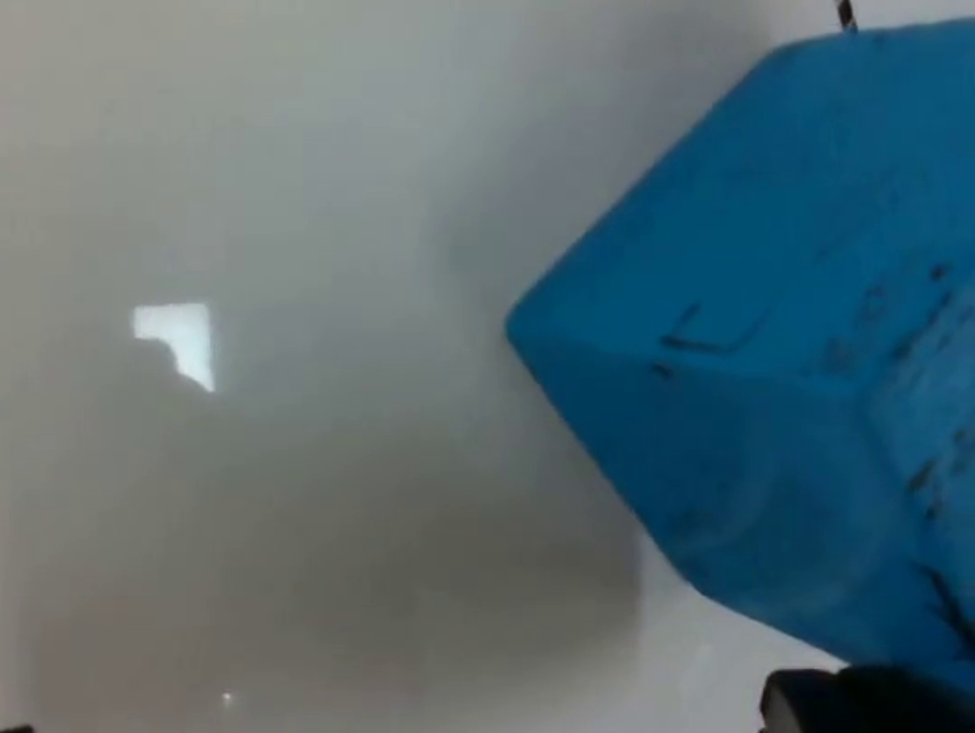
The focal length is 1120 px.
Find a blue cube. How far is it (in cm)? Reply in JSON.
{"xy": [749, 342], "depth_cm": 11.3}
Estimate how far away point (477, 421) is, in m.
0.150
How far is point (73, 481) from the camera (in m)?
0.126
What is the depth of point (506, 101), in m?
0.144
